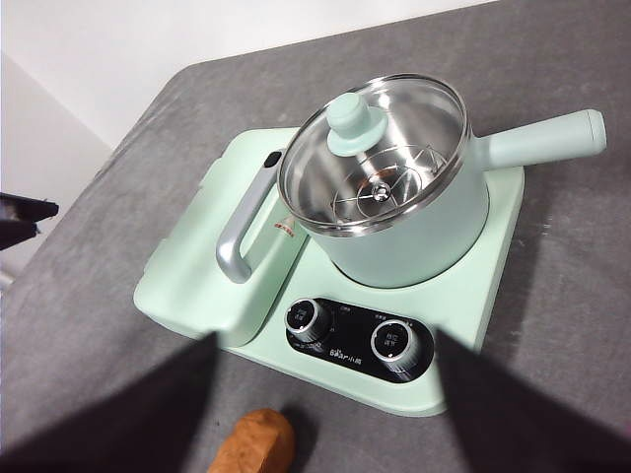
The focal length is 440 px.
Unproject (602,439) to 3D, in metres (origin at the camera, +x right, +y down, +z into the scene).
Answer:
(0.044, 0.032, 0.070)

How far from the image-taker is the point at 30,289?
0.769m

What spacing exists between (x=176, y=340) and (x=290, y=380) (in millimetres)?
177

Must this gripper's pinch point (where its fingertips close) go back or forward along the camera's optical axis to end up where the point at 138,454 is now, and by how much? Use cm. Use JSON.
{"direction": "back", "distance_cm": 4.2}

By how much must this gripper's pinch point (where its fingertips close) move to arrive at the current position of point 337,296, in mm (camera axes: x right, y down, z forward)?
(12, 24, 270)

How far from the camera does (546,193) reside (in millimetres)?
418

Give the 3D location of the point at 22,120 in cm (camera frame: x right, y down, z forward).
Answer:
(-87.8, -33.4, 129.9)

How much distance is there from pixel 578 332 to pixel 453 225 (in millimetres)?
127

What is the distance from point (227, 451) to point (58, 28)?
3.854 feet

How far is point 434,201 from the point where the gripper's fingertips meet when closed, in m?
0.201

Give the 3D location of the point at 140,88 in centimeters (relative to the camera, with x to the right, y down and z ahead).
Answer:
(-48.8, -39.3, 119.4)

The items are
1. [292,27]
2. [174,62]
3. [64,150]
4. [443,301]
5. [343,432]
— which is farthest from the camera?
[64,150]

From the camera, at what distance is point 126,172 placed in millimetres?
855

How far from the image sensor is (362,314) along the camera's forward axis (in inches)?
14.50

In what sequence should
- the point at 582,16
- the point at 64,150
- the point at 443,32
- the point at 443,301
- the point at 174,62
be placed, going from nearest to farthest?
the point at 443,301
the point at 582,16
the point at 443,32
the point at 174,62
the point at 64,150

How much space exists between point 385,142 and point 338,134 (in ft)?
0.121

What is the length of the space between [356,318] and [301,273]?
0.083m

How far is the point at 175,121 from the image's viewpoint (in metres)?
0.890

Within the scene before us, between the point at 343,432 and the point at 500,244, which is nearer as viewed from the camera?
the point at 500,244

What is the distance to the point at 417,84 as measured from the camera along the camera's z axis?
14.20 inches

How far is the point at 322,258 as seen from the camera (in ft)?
1.398

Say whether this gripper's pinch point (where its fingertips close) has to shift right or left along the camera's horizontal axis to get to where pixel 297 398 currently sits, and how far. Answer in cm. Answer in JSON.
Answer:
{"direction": "left", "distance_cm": 2.5}

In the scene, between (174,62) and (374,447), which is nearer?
(374,447)

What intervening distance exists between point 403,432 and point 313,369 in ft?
0.287

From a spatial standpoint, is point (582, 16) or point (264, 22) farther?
point (264, 22)

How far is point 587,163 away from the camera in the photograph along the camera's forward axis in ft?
1.369

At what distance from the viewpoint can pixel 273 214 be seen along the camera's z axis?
0.432 meters
